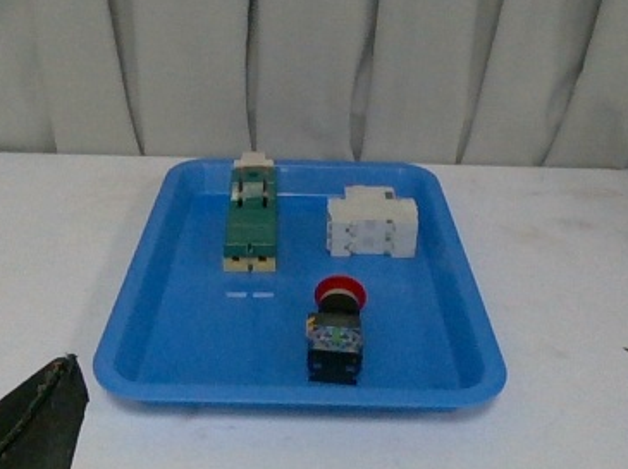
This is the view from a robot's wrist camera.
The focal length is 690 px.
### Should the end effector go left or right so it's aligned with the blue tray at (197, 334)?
Left, I think.

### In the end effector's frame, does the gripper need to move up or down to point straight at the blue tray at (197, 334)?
It's down.

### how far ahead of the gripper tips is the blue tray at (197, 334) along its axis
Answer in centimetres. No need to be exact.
About 32 centimetres.

